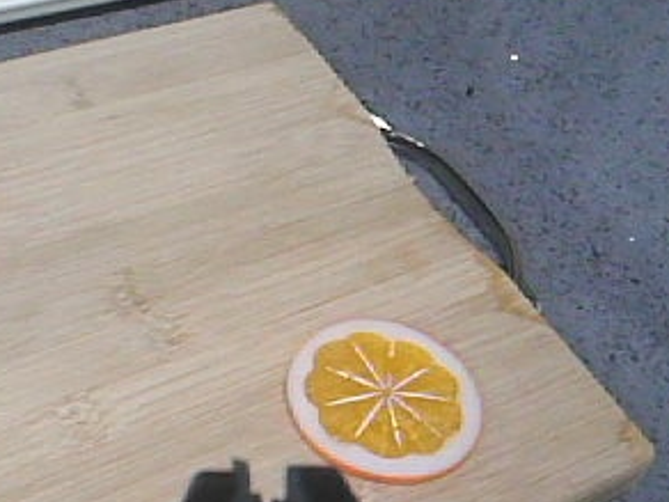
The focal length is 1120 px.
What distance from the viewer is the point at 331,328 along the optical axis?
345 millimetres

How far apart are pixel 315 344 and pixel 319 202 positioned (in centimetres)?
6.5

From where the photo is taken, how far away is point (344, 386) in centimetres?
33.0

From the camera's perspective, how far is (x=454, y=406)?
332mm

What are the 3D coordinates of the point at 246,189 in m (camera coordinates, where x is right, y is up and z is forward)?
(-0.030, 0.021, 0.385)

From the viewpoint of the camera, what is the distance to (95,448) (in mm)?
307

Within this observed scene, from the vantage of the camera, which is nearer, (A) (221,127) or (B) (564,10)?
(A) (221,127)

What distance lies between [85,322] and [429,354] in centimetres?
10.5

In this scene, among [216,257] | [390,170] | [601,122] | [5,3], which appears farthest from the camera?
[601,122]

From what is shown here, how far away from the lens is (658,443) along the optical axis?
0.359 m

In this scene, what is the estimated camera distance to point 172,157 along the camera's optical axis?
1.279ft

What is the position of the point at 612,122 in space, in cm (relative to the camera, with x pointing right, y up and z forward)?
(11.2, 5.2, 46.4)

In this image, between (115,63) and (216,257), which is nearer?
(216,257)

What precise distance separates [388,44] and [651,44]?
0.389ft

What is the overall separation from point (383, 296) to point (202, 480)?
0.247m

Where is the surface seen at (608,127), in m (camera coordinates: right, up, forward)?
(0.110, 0.050, 0.463)

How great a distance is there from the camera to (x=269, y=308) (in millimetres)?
351

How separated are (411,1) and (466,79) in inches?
2.15

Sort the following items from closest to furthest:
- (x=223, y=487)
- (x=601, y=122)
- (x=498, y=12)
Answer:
(x=223, y=487) → (x=601, y=122) → (x=498, y=12)

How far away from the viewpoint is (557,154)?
44.6 centimetres

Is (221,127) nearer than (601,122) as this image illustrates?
Yes

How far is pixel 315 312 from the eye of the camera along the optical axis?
35.3 cm

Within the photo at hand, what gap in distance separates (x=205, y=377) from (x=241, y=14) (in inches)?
7.02
